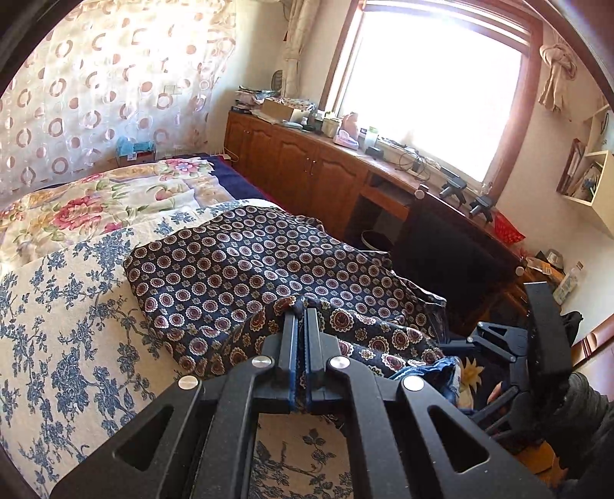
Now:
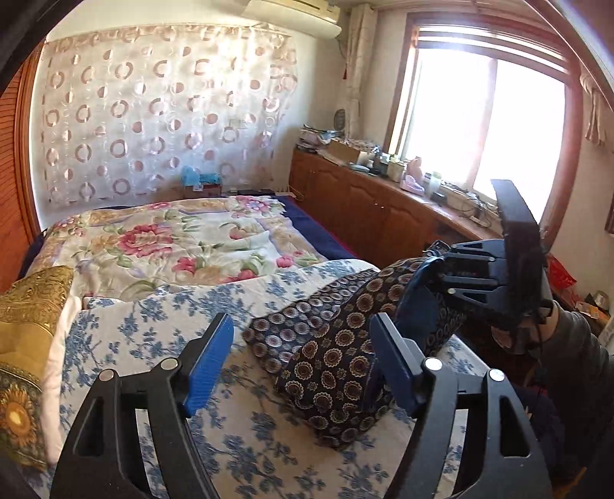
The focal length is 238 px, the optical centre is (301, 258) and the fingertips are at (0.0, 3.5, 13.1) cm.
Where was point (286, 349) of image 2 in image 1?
[159, 276]
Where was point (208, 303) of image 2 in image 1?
[101, 247]
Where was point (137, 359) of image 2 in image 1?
[39, 304]
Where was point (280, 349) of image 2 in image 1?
[152, 275]
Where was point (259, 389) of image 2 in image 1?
[128, 320]
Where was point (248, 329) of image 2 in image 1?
[128, 258]
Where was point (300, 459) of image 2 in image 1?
[157, 394]
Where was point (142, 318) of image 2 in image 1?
[48, 268]
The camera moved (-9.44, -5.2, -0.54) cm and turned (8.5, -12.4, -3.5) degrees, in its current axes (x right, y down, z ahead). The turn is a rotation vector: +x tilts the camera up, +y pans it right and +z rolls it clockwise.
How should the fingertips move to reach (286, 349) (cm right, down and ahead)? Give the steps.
In image 1: (159, 276)
Lens distortion: too large to triangulate
Depth by eye ≈ 25.4 cm
Right of the camera ≈ -1.7 cm
Down from the camera ≈ 10.3 cm
Offset = (right, down, depth) − fingertips = (-1.7, 10.3, 25.4) − (0.0, 3.5, 13.1) = (-1.7, 6.8, 12.3) cm
Would the fingertips close on that exact spot? no
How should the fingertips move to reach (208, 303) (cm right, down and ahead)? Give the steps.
In image 1: (101, 247)
Lens distortion: too large to triangulate
Depth by eye ≈ 30.8 cm
Right of the camera ≈ -12.9 cm
Down from the camera ≈ 6.1 cm
Offset = (right, down, depth) − fingertips = (-12.9, 6.1, 30.8) − (0.0, 3.5, 13.1) = (-12.9, 2.6, 17.7) cm
Would the fingertips close on that exact spot? no
